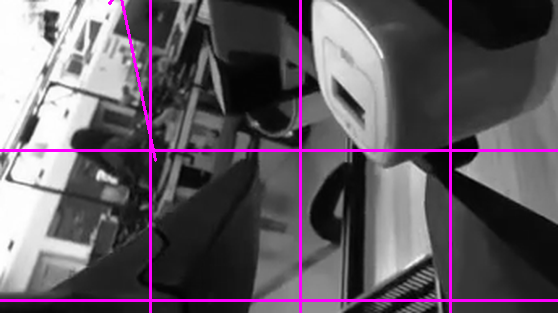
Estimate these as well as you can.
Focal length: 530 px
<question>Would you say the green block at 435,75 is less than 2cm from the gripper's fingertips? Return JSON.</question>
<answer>{"result": false}</answer>
